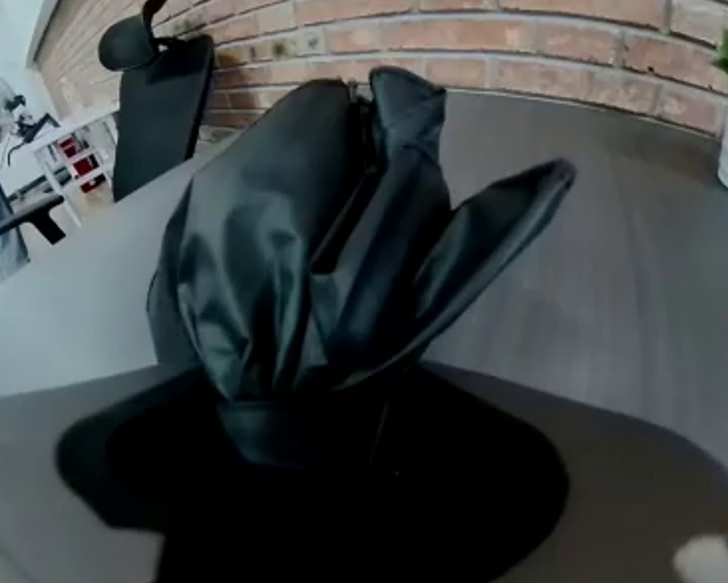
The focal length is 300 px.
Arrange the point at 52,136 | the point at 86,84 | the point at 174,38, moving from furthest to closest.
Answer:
the point at 86,84 → the point at 52,136 → the point at 174,38

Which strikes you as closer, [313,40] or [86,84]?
[313,40]

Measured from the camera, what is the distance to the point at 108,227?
0.23 meters

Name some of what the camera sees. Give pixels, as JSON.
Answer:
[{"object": "umbrella", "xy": [305, 235]}]

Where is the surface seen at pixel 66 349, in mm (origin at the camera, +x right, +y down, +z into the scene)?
(-194, 54, 147)

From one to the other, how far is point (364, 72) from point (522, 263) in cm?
44.7

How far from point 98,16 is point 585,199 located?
1.65m

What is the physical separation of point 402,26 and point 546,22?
21.3cm

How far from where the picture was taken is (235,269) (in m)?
0.08

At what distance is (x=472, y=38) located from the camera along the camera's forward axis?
32.7 cm

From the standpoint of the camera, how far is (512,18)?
284 millimetres

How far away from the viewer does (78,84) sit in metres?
1.08

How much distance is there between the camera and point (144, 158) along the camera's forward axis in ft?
1.97

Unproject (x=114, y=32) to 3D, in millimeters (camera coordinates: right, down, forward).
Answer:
(-633, -634, 404)

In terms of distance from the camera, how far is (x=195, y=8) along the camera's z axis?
1.442 ft

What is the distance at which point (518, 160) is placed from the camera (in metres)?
0.27

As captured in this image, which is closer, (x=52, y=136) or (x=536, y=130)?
(x=536, y=130)

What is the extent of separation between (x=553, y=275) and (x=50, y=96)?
4.15 metres
